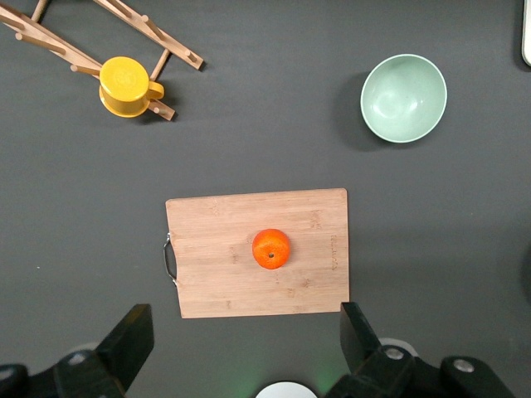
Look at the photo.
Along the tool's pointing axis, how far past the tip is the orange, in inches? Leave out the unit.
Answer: 15
